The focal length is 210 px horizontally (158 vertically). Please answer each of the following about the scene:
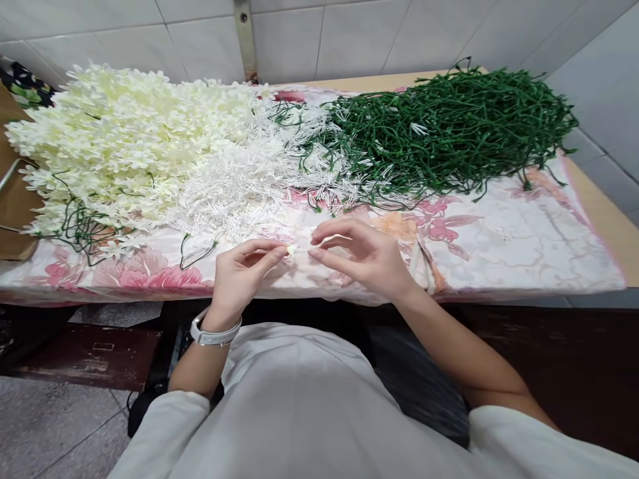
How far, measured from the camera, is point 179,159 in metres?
0.290

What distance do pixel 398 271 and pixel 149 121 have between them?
0.418 metres

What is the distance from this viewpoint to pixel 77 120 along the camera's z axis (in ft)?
0.704

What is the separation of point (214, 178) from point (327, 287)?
25.6cm

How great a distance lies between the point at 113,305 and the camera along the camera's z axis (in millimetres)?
859

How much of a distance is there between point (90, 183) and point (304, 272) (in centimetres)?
36.0

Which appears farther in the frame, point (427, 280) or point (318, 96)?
point (318, 96)

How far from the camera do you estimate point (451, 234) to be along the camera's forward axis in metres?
0.333

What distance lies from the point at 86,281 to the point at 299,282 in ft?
0.997

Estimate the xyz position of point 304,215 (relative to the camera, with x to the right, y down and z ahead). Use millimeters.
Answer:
(-24, -46, 311)

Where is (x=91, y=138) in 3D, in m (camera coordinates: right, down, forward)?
(-0.312, -0.187, 0.219)

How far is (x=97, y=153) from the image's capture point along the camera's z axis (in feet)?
0.735

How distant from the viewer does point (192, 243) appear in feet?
0.891

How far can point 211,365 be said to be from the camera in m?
0.231

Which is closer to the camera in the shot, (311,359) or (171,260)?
(171,260)

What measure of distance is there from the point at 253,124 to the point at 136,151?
19.8 centimetres

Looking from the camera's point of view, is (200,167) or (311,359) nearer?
(200,167)

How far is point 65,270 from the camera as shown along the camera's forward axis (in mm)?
219

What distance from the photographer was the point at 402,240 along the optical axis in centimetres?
31.5

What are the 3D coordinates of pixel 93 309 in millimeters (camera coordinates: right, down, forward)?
(-1175, 493, 837)

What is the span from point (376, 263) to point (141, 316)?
1259 mm
